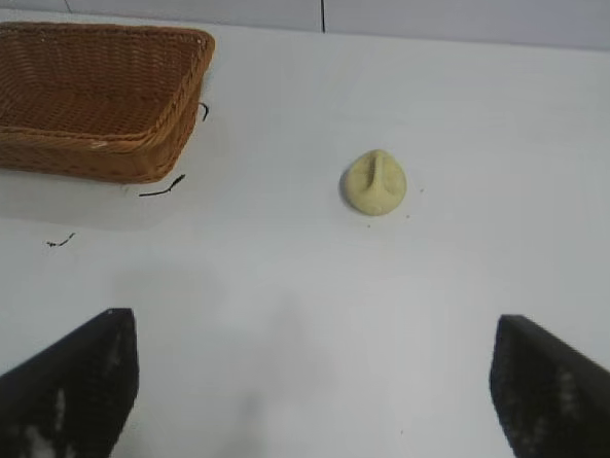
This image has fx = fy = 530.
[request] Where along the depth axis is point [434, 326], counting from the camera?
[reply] 39.9 cm or so.
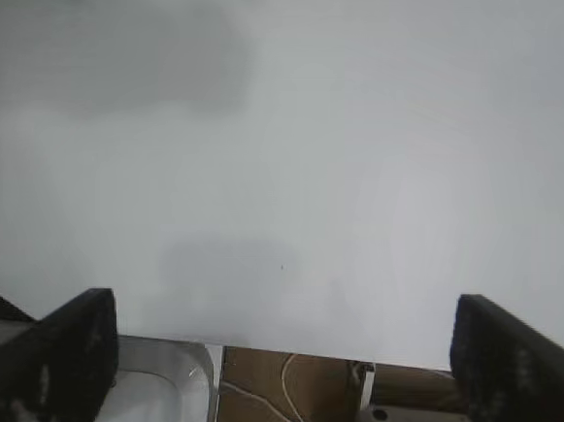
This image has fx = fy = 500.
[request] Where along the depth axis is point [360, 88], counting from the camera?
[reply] 28.7 cm or so.
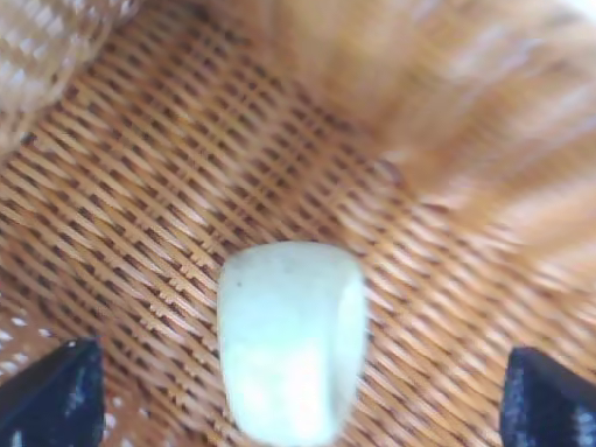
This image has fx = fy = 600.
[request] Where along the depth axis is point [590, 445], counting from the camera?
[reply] 8.9 cm or so.
